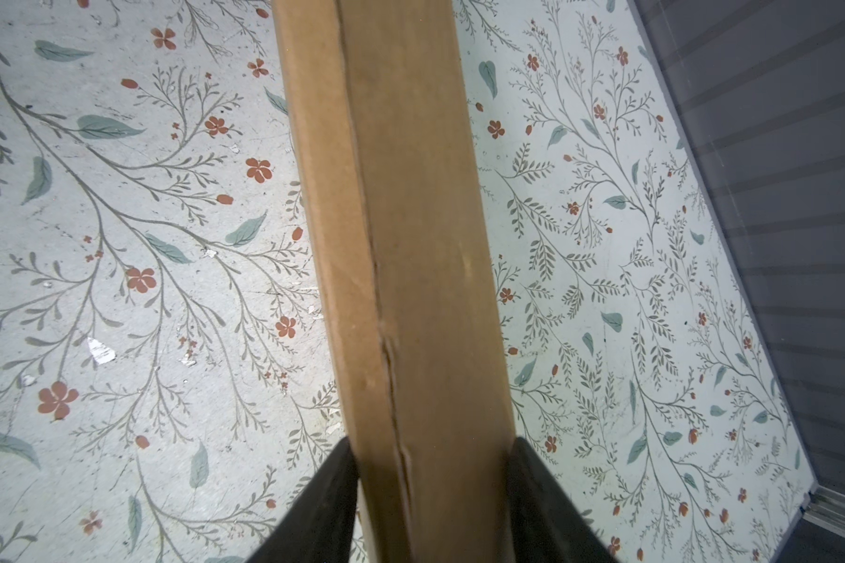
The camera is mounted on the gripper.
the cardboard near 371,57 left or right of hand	left
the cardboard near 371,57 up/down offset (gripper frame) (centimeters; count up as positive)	9.6
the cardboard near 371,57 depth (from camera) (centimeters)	7.3
